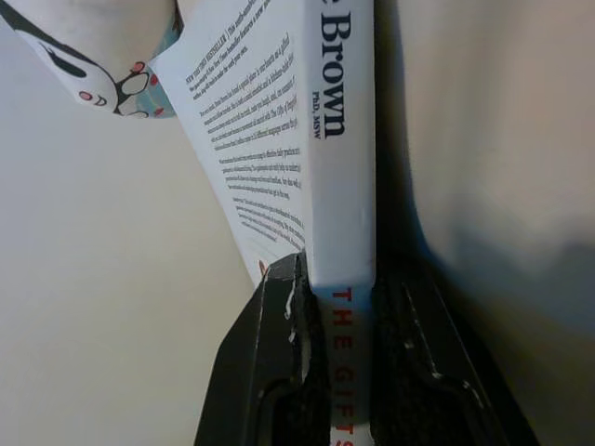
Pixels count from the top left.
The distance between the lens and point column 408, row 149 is 73 millimetres.
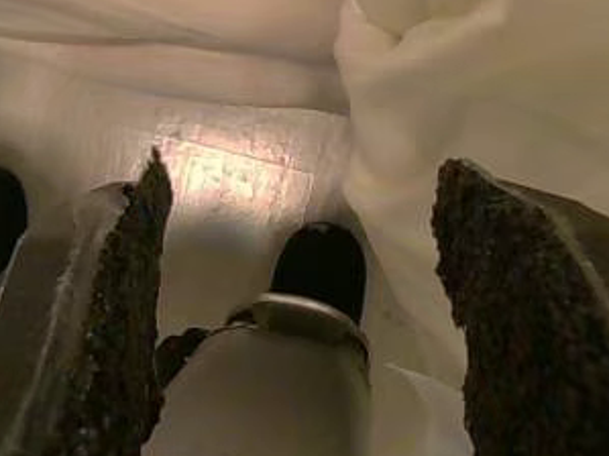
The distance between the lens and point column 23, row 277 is 74 millimetres.
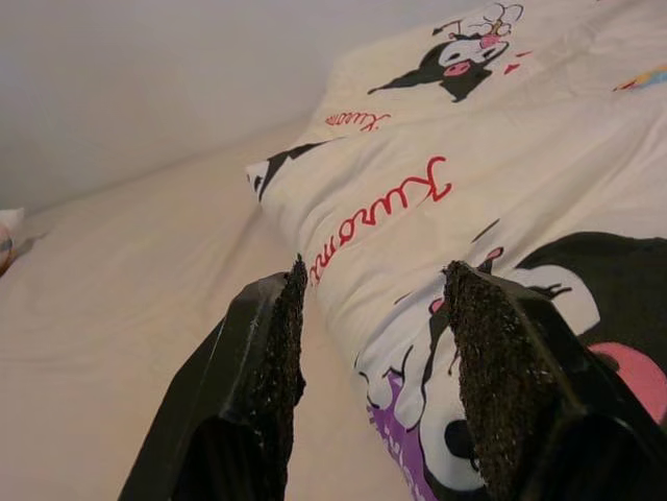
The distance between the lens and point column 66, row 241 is 923 millimetres.
